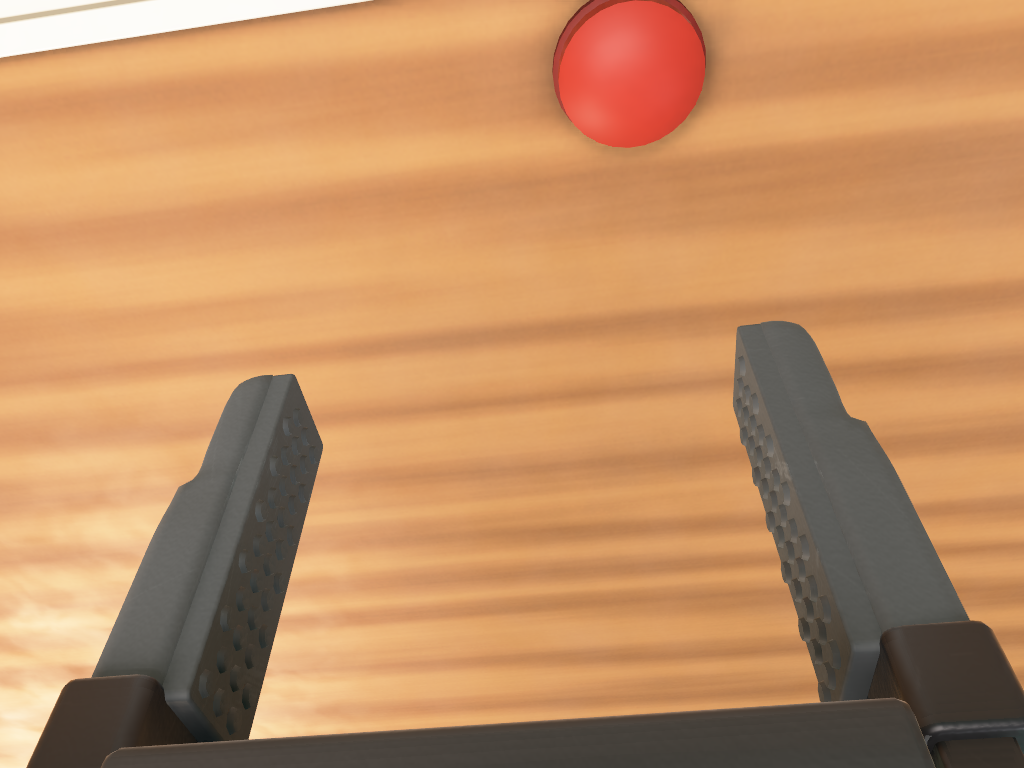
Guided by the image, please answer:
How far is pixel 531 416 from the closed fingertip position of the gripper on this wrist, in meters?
0.216

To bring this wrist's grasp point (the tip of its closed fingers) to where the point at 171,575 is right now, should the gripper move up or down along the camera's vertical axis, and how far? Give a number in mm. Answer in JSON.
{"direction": "down", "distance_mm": 23}

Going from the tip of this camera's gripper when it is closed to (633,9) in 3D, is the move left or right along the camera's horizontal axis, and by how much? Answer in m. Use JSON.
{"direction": "right", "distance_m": 0.034}

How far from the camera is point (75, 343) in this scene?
31.9cm

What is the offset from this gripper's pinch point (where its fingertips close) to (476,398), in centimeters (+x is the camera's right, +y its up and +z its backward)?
(-1.6, -0.5, -20.9)

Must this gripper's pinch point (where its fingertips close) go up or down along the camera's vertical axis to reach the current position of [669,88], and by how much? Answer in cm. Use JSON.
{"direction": "up", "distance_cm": 8.8}

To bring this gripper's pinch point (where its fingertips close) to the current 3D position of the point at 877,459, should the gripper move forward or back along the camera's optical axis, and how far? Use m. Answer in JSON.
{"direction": "back", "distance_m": 0.033}

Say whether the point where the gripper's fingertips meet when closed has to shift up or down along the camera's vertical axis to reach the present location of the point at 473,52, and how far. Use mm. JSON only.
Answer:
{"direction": "up", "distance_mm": 103}

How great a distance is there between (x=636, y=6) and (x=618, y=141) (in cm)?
3.9

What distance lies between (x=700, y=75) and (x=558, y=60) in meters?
0.043

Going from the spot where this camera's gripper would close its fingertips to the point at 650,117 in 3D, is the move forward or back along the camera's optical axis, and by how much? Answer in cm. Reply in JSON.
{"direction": "forward", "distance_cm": 11.4}

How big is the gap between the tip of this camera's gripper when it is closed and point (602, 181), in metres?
0.164

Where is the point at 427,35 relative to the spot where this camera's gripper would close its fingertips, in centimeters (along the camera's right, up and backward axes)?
(-2.6, 10.6, -11.4)

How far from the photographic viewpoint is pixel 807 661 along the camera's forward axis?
473 mm

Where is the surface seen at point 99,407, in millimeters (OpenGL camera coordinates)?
(-174, -10, -341)

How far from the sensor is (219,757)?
0.226 feet

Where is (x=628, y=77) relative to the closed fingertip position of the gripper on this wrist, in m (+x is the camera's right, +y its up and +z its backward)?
(0.033, 0.090, -0.105)

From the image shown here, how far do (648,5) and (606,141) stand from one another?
41 mm

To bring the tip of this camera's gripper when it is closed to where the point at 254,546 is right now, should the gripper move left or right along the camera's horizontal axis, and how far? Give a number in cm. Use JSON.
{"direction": "left", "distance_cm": 3.5}

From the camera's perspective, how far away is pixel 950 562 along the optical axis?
1.354 ft
